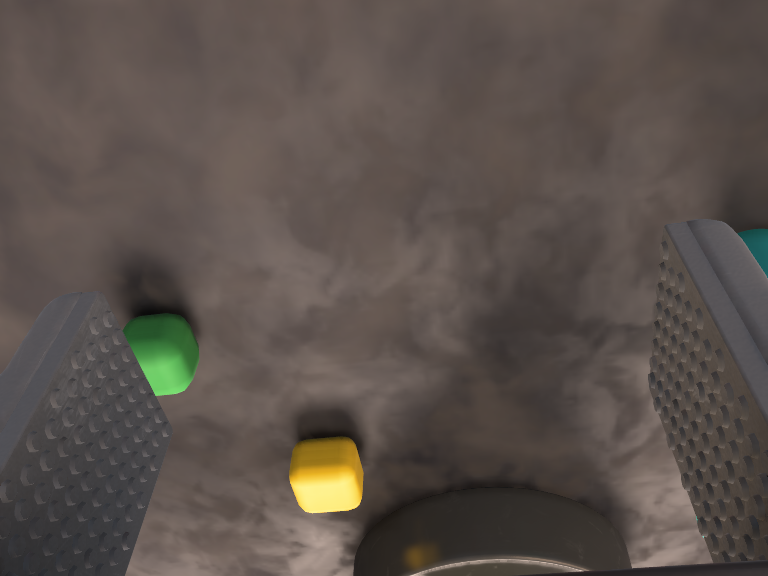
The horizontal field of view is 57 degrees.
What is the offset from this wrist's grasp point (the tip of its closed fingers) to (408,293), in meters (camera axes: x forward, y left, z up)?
(0.198, -0.011, 0.007)

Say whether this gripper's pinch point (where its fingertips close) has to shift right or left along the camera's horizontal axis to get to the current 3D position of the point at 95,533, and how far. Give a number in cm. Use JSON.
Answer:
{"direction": "left", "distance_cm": 4.6}

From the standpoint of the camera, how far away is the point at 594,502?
0.42 meters

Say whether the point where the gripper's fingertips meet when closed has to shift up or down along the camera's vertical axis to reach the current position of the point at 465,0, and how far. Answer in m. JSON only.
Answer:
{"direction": "up", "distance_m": 0.110}

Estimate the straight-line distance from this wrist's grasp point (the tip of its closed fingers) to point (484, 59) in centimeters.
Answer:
16.4

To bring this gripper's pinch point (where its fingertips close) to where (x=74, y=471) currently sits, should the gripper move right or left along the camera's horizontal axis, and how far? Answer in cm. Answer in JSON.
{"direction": "left", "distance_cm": 4.8}

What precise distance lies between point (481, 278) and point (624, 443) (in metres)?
0.14

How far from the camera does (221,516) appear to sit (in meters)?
0.44

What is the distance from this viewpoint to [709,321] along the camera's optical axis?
0.10 metres

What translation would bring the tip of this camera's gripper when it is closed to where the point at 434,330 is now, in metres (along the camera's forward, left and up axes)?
(0.212, -0.024, -0.011)

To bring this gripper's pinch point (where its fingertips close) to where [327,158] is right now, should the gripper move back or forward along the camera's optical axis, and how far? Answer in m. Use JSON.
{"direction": "forward", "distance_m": 0.156}

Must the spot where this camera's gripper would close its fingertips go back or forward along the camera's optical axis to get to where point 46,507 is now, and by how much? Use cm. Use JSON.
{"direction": "back", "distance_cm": 2.8}

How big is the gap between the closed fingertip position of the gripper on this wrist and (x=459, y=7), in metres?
0.16

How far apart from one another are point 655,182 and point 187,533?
1.145 feet

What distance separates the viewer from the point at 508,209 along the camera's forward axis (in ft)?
0.98

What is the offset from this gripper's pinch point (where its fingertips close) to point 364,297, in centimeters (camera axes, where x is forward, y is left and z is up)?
(20.0, 1.0, 0.5)

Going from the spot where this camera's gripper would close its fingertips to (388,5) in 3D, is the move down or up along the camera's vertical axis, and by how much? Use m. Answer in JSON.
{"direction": "up", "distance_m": 0.109}

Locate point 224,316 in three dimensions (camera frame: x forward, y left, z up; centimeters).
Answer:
(34.1, 7.6, -1.4)

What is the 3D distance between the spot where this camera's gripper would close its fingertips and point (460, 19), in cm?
16.2
